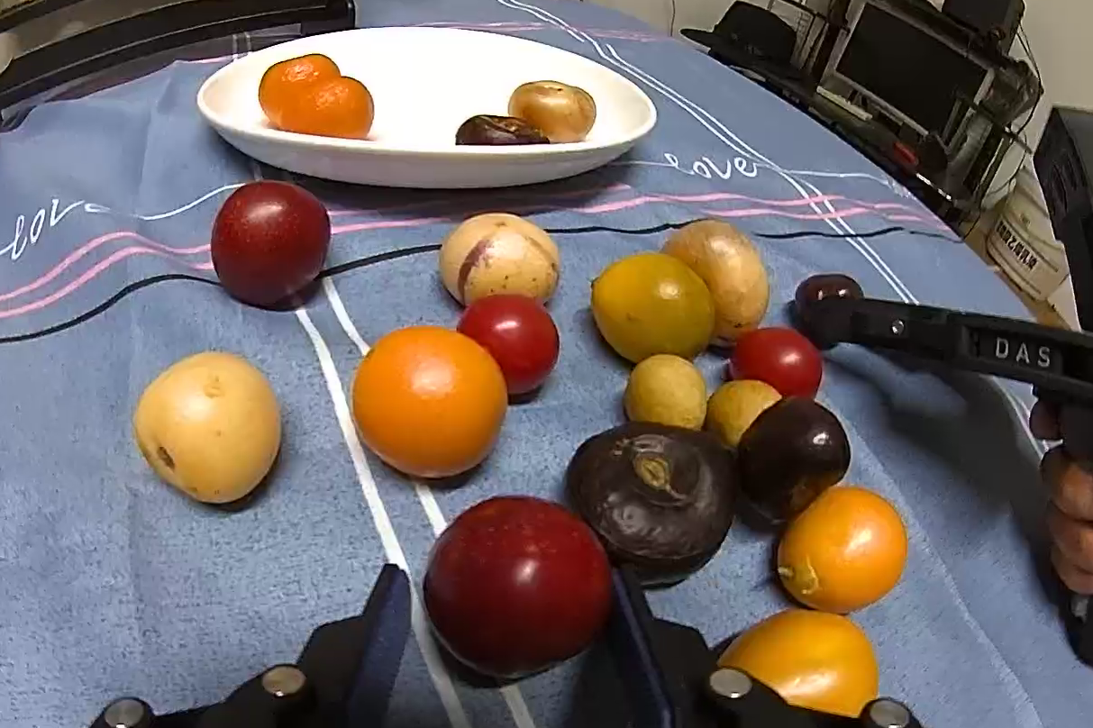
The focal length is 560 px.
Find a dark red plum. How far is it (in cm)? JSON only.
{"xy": [516, 583], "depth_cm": 9.7}
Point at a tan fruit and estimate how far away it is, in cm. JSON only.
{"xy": [552, 108], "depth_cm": 24.3}
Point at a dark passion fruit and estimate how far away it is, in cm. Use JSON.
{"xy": [651, 500], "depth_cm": 13.0}
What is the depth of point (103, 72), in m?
0.317
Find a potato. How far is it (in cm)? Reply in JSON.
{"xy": [208, 425], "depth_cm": 11.4}
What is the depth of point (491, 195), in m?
0.237
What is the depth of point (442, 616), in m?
0.104
